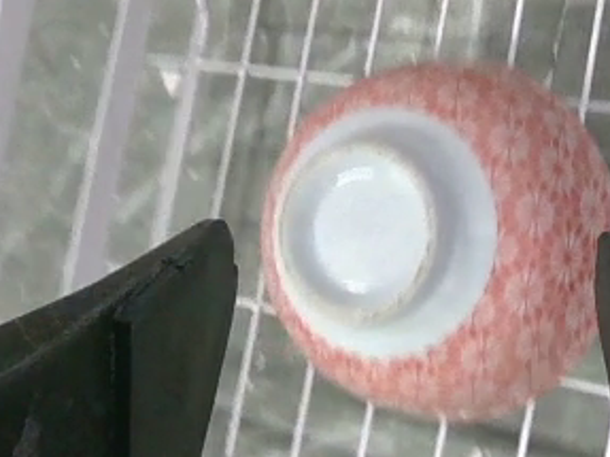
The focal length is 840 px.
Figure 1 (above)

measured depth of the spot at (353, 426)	0.34m
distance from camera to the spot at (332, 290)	0.23m
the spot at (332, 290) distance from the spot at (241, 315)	0.15m
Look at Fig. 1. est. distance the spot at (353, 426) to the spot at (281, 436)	0.03m
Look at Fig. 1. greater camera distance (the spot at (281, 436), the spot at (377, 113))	the spot at (281, 436)
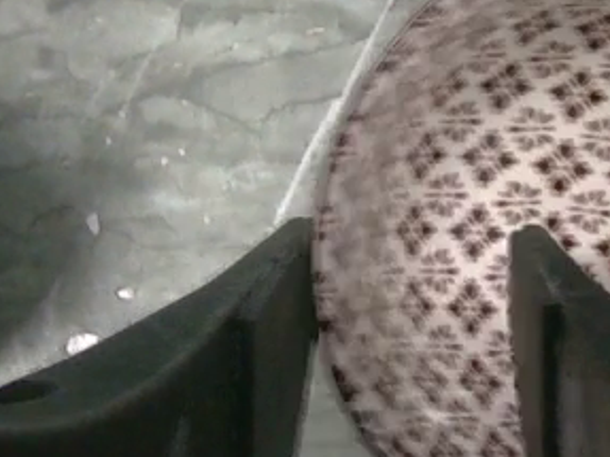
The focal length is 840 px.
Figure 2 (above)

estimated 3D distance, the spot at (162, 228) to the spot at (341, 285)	0.07m
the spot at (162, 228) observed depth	0.20m
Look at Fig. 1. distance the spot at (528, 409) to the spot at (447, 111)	0.13m
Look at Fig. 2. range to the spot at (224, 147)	0.19m
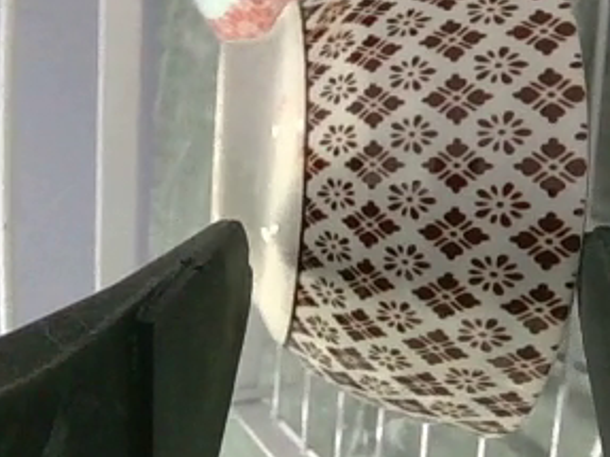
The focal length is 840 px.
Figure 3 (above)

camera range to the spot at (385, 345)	0.16m
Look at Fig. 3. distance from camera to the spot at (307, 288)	0.15m
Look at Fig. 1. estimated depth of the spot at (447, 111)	0.23m
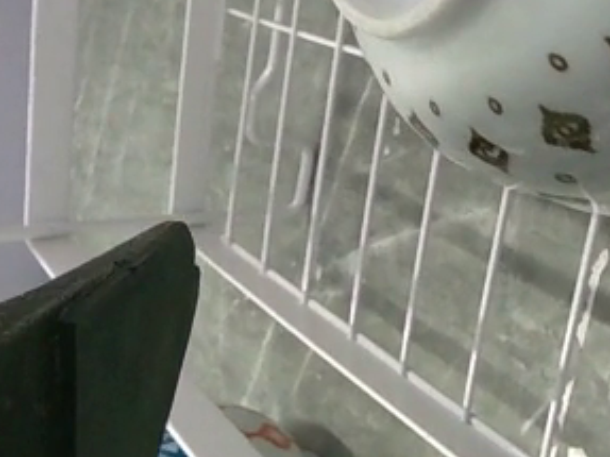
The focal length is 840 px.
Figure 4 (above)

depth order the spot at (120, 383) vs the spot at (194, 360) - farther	the spot at (194, 360)
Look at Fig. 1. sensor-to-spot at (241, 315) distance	0.37m
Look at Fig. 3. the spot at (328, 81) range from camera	0.15m
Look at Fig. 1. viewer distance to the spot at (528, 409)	0.30m
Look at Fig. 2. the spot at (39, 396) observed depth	0.08m
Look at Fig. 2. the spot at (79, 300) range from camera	0.20m
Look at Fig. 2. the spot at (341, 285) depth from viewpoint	0.14m
